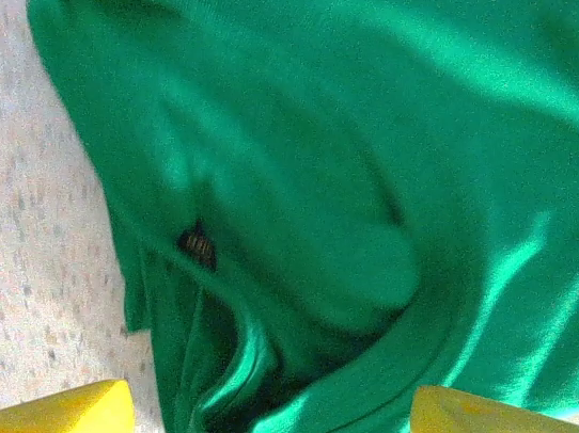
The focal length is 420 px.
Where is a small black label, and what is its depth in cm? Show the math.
Location: (194, 243)
Endpoints: (187, 231), (208, 268)
Size in the image = sqrt((208 - 187)^2 + (268 - 231)^2) = 43 px
Actual size: about 1.5 cm
Depth = focal length * actual size / size in the image = 420 * 1.5 / 43 = 14.7 cm
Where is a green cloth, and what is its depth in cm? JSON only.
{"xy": [387, 163], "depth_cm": 14.6}
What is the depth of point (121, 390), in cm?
8.9
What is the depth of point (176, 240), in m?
0.146
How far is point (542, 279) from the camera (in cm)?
16.2
